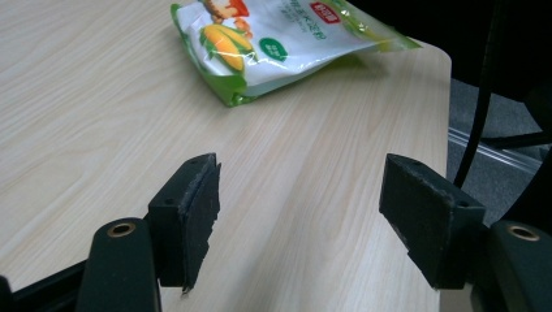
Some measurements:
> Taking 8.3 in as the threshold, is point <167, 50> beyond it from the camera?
Yes.
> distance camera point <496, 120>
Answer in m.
Approximately 1.332 m.
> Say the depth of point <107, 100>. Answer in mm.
Approximately 221 mm.
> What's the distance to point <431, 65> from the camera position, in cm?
Approximately 32.3 cm.
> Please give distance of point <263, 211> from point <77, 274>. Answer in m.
Approximately 0.128 m.
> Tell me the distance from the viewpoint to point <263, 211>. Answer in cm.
Approximately 18.3 cm.
